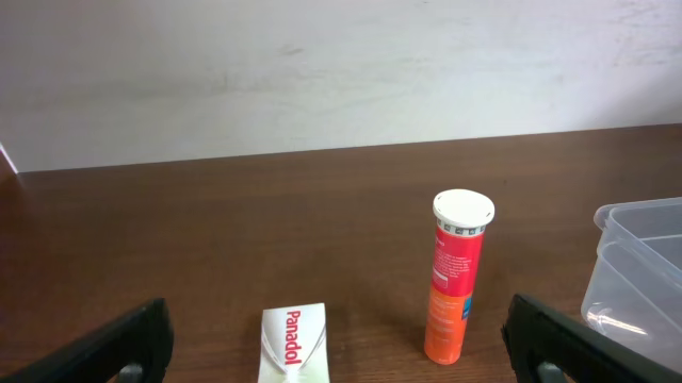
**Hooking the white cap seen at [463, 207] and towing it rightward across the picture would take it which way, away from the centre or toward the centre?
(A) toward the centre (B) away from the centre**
B

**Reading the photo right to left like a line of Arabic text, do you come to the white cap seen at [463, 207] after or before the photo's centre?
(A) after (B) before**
B

